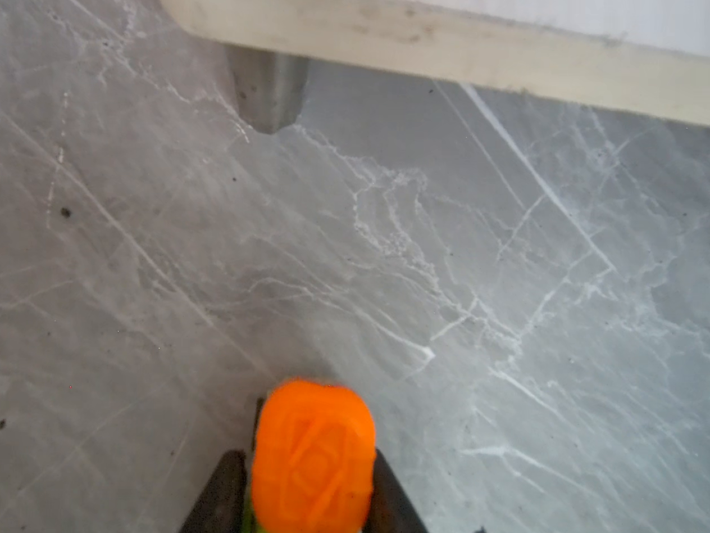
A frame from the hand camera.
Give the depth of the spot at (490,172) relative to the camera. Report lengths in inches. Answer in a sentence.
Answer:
The distance from the camera to the spot at (490,172) is 5.3 in.
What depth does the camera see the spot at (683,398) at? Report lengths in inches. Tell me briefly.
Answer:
The spot at (683,398) sits 5.6 in from the camera.
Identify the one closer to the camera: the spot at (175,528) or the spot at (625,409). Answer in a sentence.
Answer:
Of the spot at (175,528) and the spot at (625,409), the camera is closer to the spot at (175,528).
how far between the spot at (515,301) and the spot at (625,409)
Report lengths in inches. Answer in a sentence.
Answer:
The 3D distance between the spot at (515,301) and the spot at (625,409) comes to 1.9 in.
